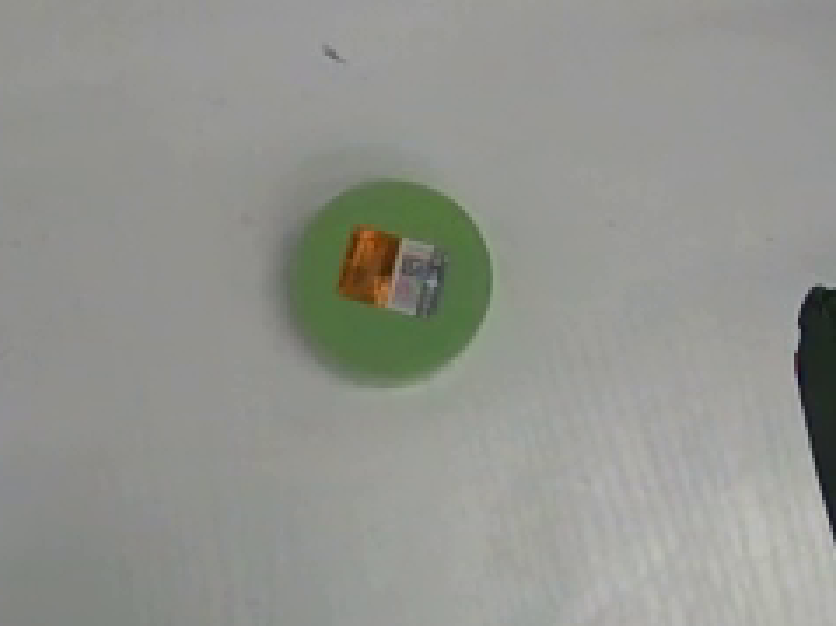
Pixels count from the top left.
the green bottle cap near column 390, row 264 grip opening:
5 cm
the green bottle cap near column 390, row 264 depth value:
33 cm
